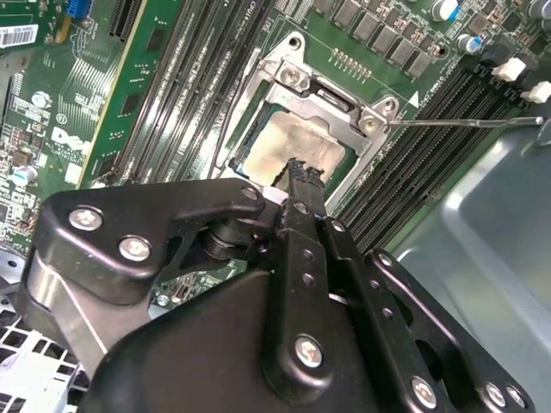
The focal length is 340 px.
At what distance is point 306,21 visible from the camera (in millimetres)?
149

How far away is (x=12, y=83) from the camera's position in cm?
15.9

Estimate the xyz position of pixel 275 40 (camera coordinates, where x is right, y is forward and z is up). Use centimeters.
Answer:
(0.1, 15.3, 7.4)

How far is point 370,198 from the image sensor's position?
0.196 m

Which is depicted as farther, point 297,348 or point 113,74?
point 113,74

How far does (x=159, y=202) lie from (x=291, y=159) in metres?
0.097

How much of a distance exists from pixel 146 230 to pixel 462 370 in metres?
0.084

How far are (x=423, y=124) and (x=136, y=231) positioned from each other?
153 mm

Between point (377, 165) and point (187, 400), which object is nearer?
point (187, 400)

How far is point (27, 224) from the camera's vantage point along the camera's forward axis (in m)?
0.200

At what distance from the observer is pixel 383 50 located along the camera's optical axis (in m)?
0.152

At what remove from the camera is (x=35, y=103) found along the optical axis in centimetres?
16.2

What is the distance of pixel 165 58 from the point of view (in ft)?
0.502

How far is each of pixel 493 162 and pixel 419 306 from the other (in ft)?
0.401

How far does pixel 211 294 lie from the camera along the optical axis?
0.242 feet

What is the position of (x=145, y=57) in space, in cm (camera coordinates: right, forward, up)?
(-5.2, 13.8, 6.0)

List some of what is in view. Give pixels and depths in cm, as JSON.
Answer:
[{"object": "thin metal locking lever", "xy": [466, 121], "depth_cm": 17.2}, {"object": "silver cpu cover", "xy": [331, 95], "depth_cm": 16.3}, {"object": "grey case wall", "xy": [482, 232], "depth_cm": 17.0}, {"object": "tan cpu", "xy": [287, 138], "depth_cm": 16.9}]

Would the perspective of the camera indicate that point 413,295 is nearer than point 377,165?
Yes
